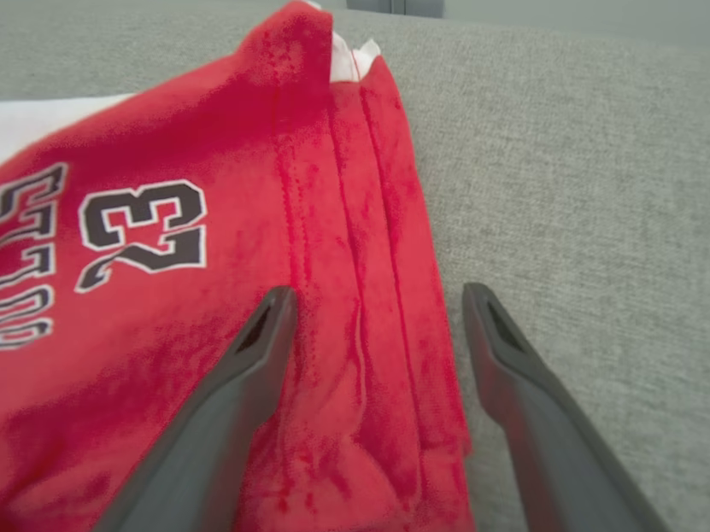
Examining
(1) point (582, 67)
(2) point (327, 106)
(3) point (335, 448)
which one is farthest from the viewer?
(1) point (582, 67)

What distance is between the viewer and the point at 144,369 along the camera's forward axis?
96mm

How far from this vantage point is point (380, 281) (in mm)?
108

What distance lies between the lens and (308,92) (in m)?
0.128

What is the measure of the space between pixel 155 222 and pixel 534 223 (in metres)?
0.106

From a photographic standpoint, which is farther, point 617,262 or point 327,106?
point 327,106

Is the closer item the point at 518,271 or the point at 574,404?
the point at 574,404

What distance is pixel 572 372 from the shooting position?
0.315 feet

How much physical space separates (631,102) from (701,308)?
82mm

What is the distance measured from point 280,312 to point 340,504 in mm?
41

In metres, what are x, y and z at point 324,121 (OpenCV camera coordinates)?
(-0.009, -0.045, 0.132)

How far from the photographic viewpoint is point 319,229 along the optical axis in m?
0.117

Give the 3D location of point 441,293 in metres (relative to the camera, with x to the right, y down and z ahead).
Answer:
(0.022, 0.007, 0.106)

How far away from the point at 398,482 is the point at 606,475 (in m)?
0.040

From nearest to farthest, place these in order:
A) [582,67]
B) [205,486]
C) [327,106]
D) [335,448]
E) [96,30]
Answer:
[205,486], [335,448], [327,106], [582,67], [96,30]

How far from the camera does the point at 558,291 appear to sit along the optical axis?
0.350 ft

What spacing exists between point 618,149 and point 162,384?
0.147 meters

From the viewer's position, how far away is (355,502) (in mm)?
82

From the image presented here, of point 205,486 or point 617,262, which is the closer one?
point 205,486

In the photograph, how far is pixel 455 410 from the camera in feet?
0.300

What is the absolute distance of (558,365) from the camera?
0.319ft

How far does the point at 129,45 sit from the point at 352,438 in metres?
0.200

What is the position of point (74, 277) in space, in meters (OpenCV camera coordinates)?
(-0.072, 0.003, 0.109)
